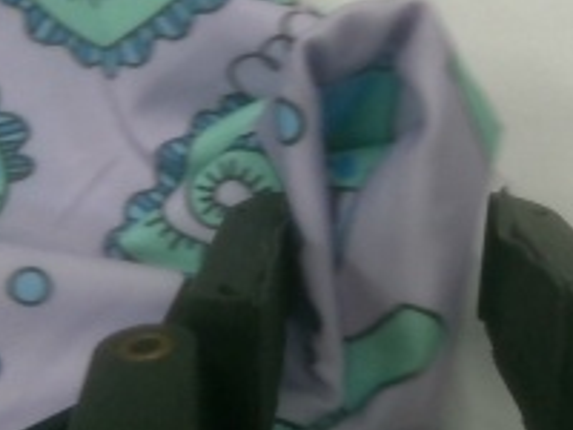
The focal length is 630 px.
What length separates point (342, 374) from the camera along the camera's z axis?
0.264 feet

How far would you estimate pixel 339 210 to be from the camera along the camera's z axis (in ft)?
0.27

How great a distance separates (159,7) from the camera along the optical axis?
0.11 meters

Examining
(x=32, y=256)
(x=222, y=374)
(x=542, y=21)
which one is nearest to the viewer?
(x=222, y=374)

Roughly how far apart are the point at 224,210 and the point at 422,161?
3.2 centimetres

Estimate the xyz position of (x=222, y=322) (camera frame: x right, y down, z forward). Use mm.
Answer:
(-7, 12, 69)

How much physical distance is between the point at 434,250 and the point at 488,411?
0.152 feet

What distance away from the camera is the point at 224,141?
0.356ft

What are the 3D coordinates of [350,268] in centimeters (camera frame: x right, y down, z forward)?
(0.8, 0.7, 8.0)

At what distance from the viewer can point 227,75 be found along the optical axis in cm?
10.8

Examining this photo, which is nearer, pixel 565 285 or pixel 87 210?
pixel 565 285

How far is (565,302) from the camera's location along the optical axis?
70 mm

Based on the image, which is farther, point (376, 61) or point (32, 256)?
point (32, 256)

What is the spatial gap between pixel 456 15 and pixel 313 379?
8.2 centimetres

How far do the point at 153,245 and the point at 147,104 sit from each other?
0.03 metres

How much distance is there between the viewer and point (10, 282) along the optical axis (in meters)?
0.10

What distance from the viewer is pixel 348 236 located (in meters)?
0.08

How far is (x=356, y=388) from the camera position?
0.265ft

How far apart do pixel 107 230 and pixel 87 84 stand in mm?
28

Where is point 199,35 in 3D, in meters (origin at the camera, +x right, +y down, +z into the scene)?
(-0.015, -0.031, 0.107)

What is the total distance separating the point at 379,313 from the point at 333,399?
1.3 centimetres

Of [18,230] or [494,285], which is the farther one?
[18,230]

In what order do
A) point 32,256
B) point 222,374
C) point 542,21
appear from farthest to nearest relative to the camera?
point 542,21
point 32,256
point 222,374
